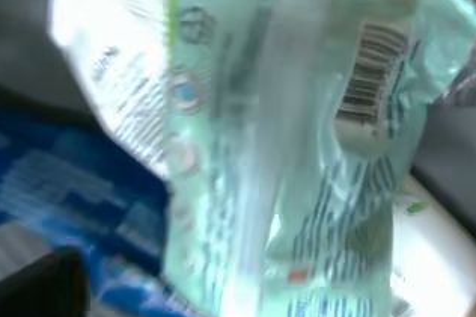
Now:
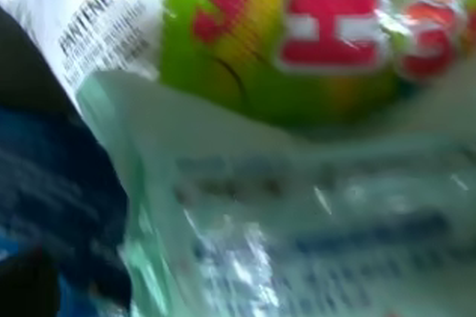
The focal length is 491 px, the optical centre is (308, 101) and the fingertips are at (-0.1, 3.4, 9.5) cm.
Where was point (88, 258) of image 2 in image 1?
[115, 236]
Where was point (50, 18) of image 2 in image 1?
[83, 64]
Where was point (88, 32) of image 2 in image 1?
[106, 73]
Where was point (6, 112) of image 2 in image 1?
[62, 129]
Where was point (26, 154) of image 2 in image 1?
[74, 161]
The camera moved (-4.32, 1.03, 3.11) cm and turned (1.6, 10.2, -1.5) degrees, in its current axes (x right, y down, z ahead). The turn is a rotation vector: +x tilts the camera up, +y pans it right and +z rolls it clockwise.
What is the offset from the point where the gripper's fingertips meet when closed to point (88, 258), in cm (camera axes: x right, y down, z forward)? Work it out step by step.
Same point in image 1: (115, 236)
Lens distortion: small
Without the rotation = (115, 236) rotated by (-1.6, -10.2, 1.5) degrees = (-1, 258)
Parallax in x = -1 − 88 = -89 px
Pixels from centre = -1 − 308 = -309 px
Depth = (focal length × move right − pixels from centre × move ahead) / parallax = (491 × (-4.32) − (-309) × 3.11) / (-89) = (-2121.12 − (-960.99)) / (-89) = -1160.13 / (-89) = 13.0 cm
Right of the camera = (x − centre x) × depth / focal length = (88 − 308) × 13.0 / 491 = -5.8 cm
Down from the camera = (y − centre y) × depth / focal length = (258 − 101) × 13.0 / 491 = 4.2 cm
Offset = (right, down, depth) − fingertips = (-5.8, 4.2, 13.0) − (-0.1, 3.4, 9.5) = (-5.7, 0.8, 3.5) cm
Would the fingertips close on that exact spot? no
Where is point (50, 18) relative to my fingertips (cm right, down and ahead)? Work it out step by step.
Same point in image 1: (83, 64)
Lens distortion: small
Without the rotation = (83, 64) rotated by (-1.6, -10.2, 1.5) degrees = (-32, 67)
Parallax in x = -32 − 50 = -82 px
Pixels from centre = -32 − 308 = -340 px
Depth = (focal length × move right − pixels from centre × move ahead) / parallax = (491 × (-4.32) − (-340) × 3.11) / (-82) = (-2121.12 − (-1057.4)) / (-82) = -1063.72 / (-82) = 13.0 cm
Right of the camera = (x − centre x) × depth / focal length = (50 − 308) × 13.0 / 491 = -6.8 cm
Down from the camera = (y − centre y) × depth / focal length = (18 − 101) × 13.0 / 491 = -2.2 cm
Offset = (right, down, depth) − fingertips = (-6.8, -2.2, 13.0) − (-0.1, 3.4, 9.5) = (-6.7, -5.6, 3.5) cm
Would the fingertips close on that exact spot? no
